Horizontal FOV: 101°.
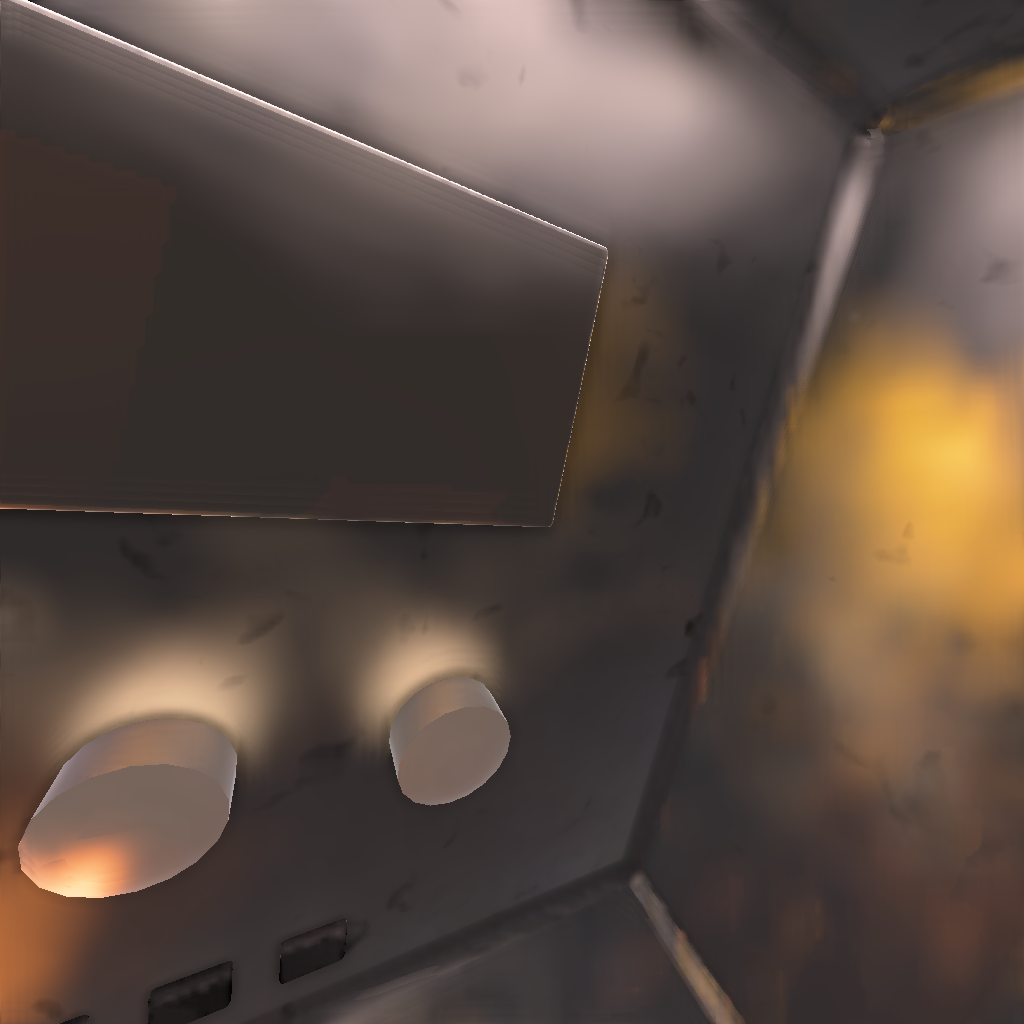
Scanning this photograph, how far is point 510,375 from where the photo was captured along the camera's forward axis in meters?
0.166

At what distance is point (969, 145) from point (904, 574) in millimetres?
186

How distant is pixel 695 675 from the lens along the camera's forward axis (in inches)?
11.11

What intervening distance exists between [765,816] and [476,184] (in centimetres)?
34.3

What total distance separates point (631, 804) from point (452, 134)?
392 mm

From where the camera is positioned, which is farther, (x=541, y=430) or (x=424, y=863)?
(x=424, y=863)

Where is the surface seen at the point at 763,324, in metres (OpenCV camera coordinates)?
(0.133, -0.099, 0.221)

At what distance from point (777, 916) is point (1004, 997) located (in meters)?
0.093

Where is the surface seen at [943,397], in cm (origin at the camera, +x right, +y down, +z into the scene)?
(18.8, -5.0, 18.2)

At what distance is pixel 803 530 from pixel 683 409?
0.318ft

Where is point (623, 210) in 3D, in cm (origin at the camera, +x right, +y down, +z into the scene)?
(4.5, -12.2, 17.0)

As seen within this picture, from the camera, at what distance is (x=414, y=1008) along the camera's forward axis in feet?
0.771

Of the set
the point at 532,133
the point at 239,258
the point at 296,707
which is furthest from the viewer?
the point at 296,707

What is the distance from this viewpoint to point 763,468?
24.8 cm

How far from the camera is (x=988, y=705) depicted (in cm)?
16.7

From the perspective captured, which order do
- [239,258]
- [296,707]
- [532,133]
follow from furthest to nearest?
[296,707] → [532,133] → [239,258]

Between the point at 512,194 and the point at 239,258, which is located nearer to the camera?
the point at 239,258

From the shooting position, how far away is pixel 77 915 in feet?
0.524

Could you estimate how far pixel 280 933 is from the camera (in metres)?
0.203

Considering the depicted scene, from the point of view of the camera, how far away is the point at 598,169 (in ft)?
0.528

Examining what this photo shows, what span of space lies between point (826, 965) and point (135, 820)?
316mm

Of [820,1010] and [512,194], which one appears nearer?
[512,194]

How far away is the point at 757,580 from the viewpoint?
252 mm
